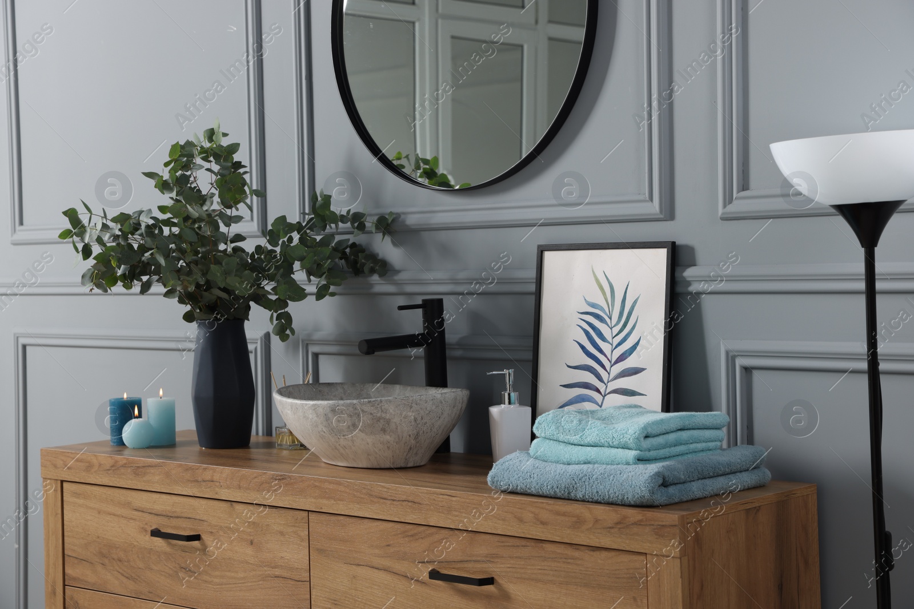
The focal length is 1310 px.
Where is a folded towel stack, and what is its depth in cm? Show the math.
Pixel: (629, 456)
Opposite edges: (494, 465), (763, 456)
Size in pixels = sqrt((763 - 494)^2 + (465 - 456)^2) = 269 px
Real size: about 47.2 cm
Depth = focal length * real size / size in pixels = 1310 * 47.2 / 269 = 229.9 cm
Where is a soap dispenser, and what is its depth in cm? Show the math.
Pixel: (509, 421)
Opposite edges: (509, 370), (509, 454)
Size in pixels = 454 - 370 = 84 px
Real size: about 16.8 cm
Depth = focal length * real size / size in pixels = 1310 * 16.8 / 84 = 262.0 cm
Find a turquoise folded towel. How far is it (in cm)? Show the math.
Pixel: (633, 479)
Opposite edges: (491, 481), (770, 476)
Size in pixels = sqrt((770 - 491)^2 + (481 - 476)^2) = 279 px
Real size: about 48.4 cm
Depth = focal length * real size / size in pixels = 1310 * 48.4 / 279 = 227.3 cm
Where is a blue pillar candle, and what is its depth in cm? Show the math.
Pixel: (162, 419)
Opposite edges: (159, 389), (164, 446)
Size in pixels = sqrt((164 - 159)^2 + (446 - 389)^2) = 57 px
Real size: about 12.9 cm
Depth = focal length * real size / size in pixels = 1310 * 12.9 / 57 = 296.5 cm
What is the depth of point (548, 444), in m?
2.37
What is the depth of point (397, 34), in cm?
299.3
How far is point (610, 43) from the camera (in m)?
2.71
